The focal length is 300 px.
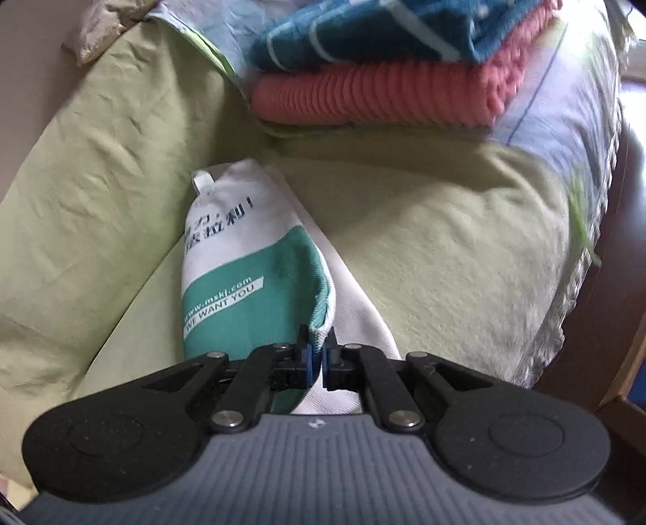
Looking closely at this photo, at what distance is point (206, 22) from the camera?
1.474 feet

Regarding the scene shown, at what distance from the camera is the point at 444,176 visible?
0.242 m

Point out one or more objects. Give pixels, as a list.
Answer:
- bag (242, 291)

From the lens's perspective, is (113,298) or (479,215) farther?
(113,298)

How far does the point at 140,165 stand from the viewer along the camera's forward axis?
518 mm

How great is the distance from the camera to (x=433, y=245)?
201 mm

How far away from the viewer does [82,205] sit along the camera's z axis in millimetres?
491

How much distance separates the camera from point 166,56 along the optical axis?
0.454m

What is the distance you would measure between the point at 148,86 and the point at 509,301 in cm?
68.0

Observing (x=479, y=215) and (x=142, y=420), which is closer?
(x=142, y=420)

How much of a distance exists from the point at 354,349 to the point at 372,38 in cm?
27.6

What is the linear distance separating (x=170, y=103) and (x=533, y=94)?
616 mm

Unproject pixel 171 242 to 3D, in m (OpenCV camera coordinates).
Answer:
(-0.316, -0.045, 0.605)

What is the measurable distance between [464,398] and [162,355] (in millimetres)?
325

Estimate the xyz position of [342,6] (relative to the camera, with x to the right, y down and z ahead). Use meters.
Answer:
(0.037, -0.356, 0.305)

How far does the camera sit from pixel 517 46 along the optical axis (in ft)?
0.621

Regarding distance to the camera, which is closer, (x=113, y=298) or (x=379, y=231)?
(x=379, y=231)

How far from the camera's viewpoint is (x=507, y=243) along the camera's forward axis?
0.178 meters
